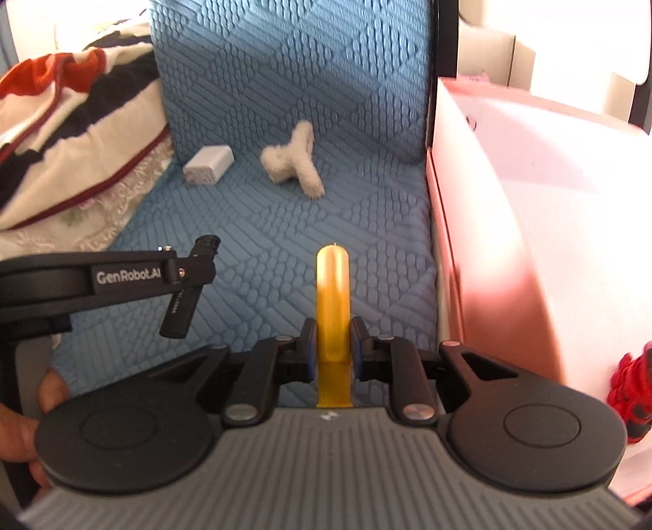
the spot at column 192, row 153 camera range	39 cm
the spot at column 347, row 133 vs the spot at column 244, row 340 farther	The spot at column 347, row 133
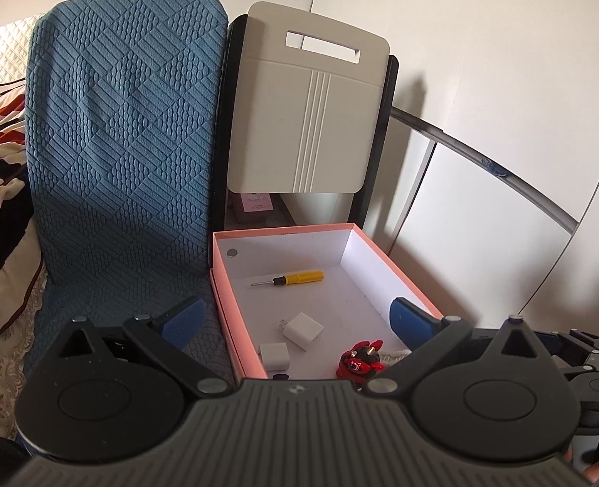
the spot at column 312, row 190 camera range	56 cm
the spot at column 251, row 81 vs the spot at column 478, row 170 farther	The spot at column 478, row 170
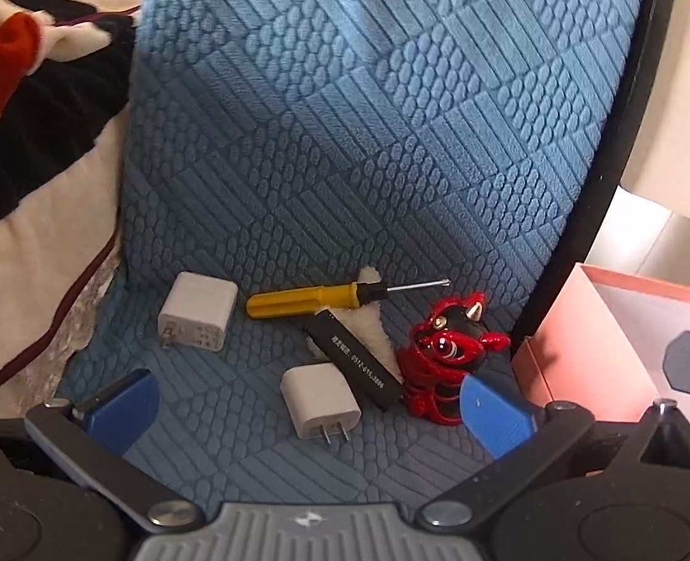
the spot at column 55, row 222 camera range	23 cm
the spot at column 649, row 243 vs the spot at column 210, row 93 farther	The spot at column 649, row 243
